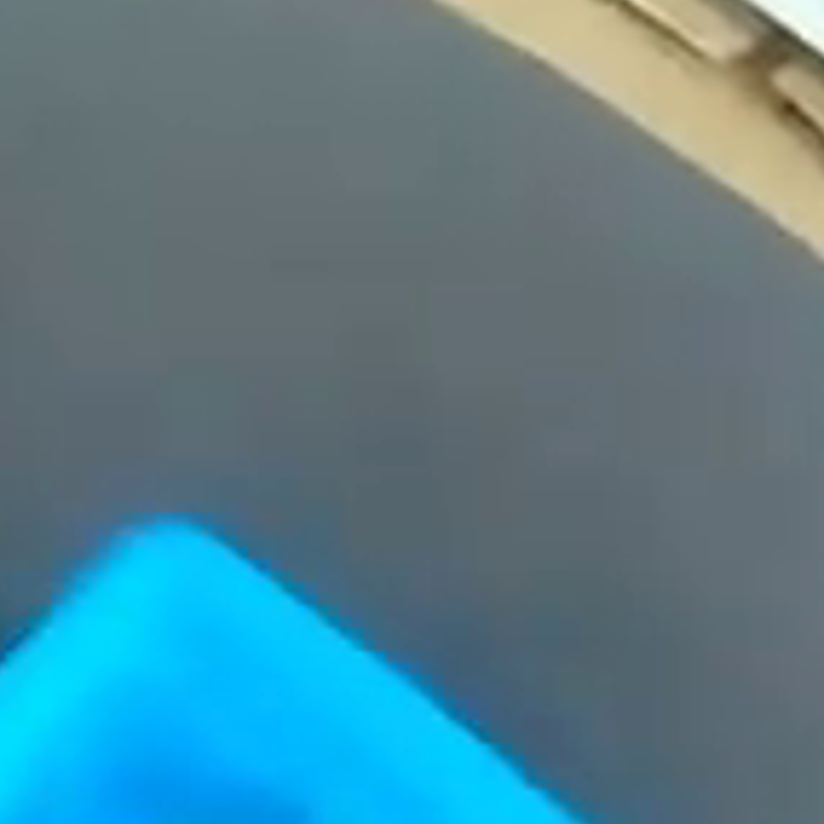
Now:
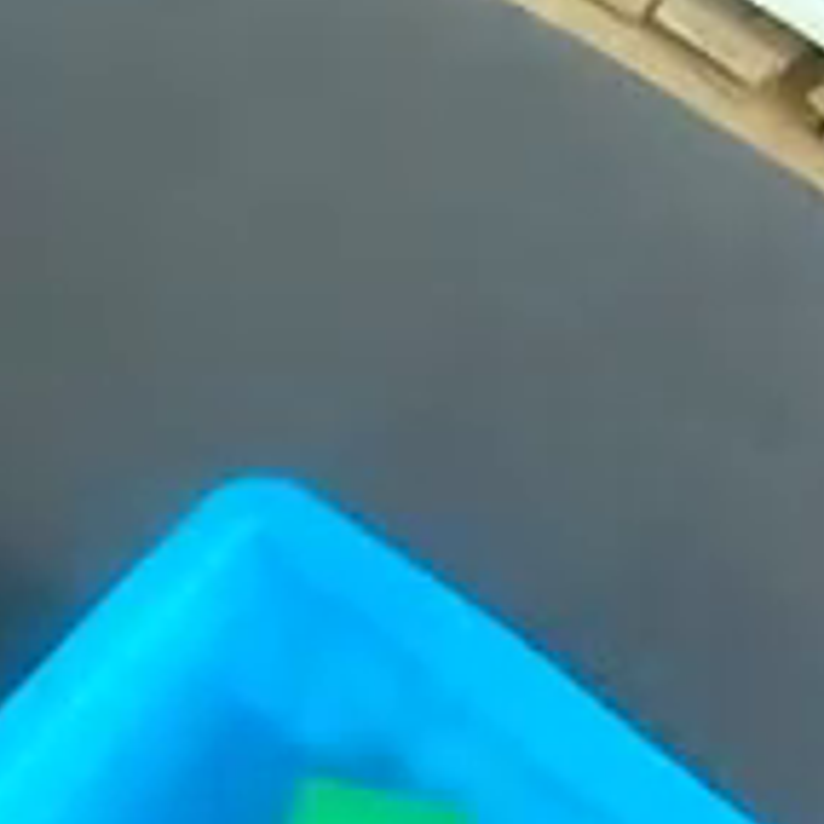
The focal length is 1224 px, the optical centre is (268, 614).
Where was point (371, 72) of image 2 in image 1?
[310, 87]
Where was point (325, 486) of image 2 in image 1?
[237, 533]
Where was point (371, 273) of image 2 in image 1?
[300, 296]
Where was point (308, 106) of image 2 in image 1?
[246, 123]
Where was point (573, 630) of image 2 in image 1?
[483, 656]
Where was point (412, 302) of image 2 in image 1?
[339, 326]
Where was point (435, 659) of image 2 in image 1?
[331, 708]
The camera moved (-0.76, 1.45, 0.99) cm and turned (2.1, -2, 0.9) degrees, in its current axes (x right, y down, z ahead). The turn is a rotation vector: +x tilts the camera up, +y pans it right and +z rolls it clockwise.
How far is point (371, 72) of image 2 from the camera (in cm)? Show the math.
Match in image 1: (310, 87)
Lens distortion: too large to triangulate
Depth by eye ~ 31.2 cm
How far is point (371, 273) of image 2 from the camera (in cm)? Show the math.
Match in image 1: (300, 296)
Lens distortion: too large to triangulate
Depth by eye ~ 28.3 cm
